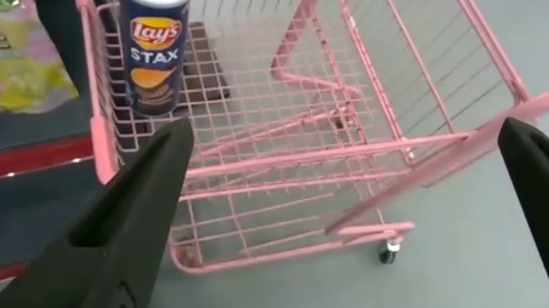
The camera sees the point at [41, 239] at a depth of thirty-eight inches.
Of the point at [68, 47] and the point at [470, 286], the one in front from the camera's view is the point at [68, 47].
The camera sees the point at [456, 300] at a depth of forty-three inches.
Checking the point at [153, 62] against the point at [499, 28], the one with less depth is the point at [153, 62].
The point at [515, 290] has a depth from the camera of forty-four inches.
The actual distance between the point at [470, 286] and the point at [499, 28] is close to forty-three inches.
